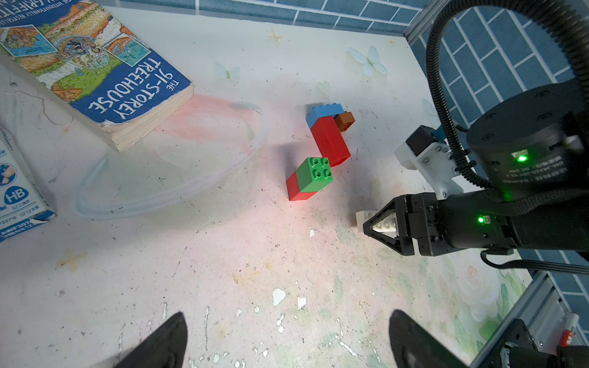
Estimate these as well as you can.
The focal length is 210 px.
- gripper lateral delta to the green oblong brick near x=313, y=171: 3cm to the right.
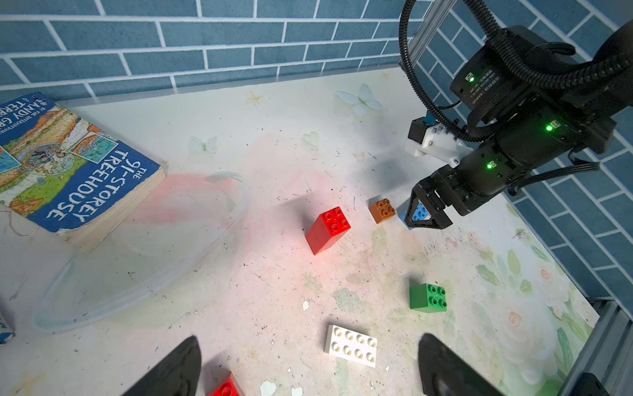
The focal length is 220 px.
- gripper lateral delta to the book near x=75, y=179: 28cm to the left.
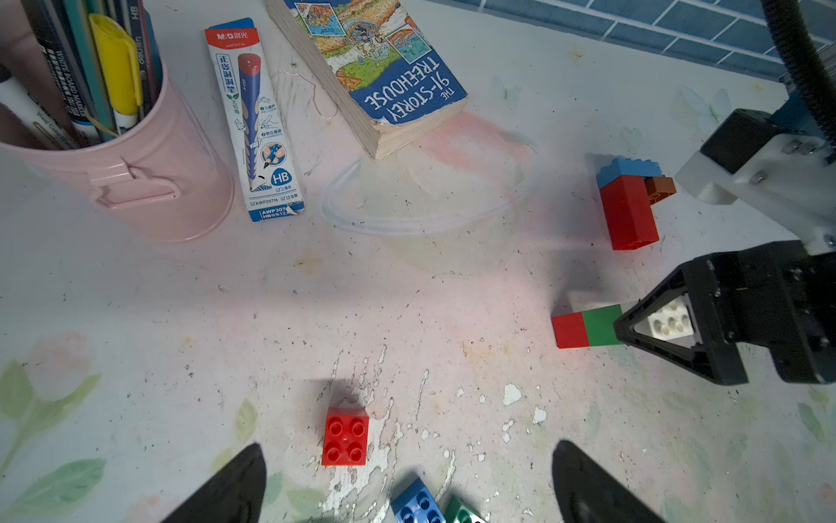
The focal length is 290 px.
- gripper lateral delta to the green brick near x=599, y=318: 17cm to the right.
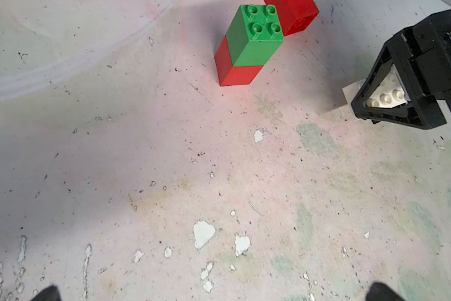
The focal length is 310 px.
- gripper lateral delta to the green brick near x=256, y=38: 3cm to the right.
